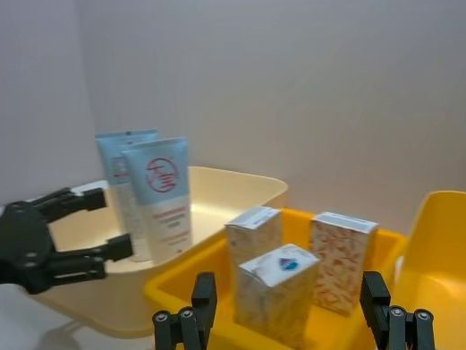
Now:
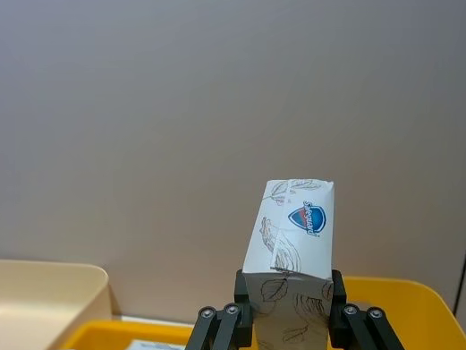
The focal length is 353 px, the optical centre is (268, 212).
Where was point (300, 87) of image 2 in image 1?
out of view
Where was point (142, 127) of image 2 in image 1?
[346, 49]
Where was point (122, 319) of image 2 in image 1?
hidden
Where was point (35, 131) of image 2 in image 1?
[255, 57]
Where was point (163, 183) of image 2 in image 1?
[354, 103]
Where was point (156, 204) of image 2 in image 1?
[344, 122]
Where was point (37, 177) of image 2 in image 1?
[247, 97]
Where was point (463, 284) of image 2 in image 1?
out of view
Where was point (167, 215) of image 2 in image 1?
[351, 133]
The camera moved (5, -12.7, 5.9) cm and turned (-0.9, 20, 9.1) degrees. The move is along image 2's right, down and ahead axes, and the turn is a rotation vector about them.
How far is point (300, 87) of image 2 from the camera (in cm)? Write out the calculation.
In image 1: out of view, so can't triangulate
Depth ≈ 35.9 cm
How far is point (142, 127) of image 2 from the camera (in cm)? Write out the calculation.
In image 1: (346, 49)
Lens distortion: small
Corrected for the turn = (346, 49) rotated by (0.9, -20, -9.1) degrees = (194, 42)
Parallax in y = 42 - 127 = -85 px
Pixels from centre = 42 - 212 = -170 px
Depth = (focal length × move down - pixels from centre × move ahead) / parallax = (353 × (-12.7) - (-170) × 5.9) / (-85) = (-4483.1 - (-1003)) / (-85) = -3480.1 / (-85) = 40.9 cm
